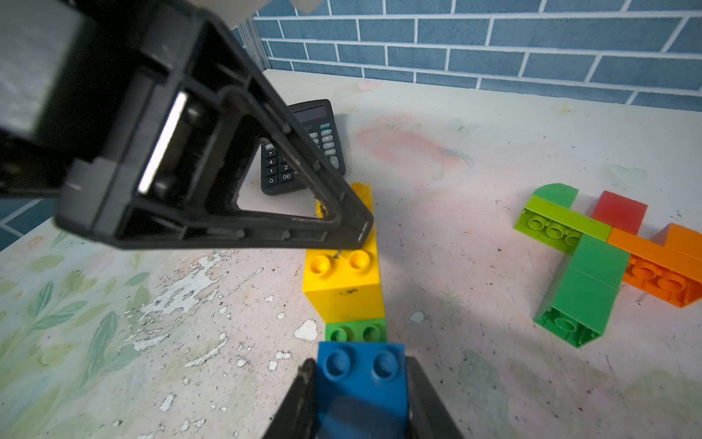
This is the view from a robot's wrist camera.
what depth is the black calculator seen at (327, 138) at
approximately 37.6 centimeters

For the spot at (270, 340) and the spot at (349, 408), whose distance to the camera is larger?
the spot at (270, 340)

Which of the spot at (182, 93) and the spot at (478, 255) is at the front, depth-wise?
the spot at (182, 93)

what is the distance from camera to the spot at (223, 315) minus the distance to the spot at (193, 229)
approximately 17.1 centimeters

Find the distance between the spot at (193, 229) and the black calculator seen at (327, 138).
approximately 32.4 centimeters

